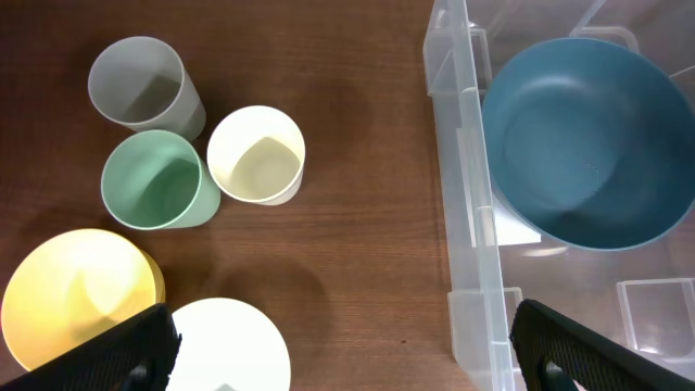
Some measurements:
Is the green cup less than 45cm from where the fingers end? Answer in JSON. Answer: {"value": true}
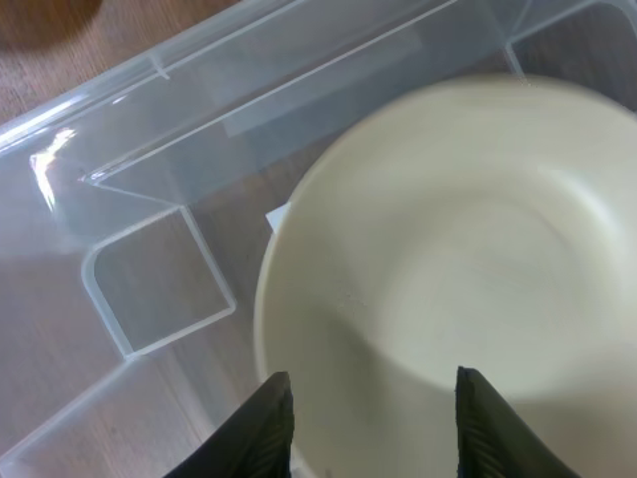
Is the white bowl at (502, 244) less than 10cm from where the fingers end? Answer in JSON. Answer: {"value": false}
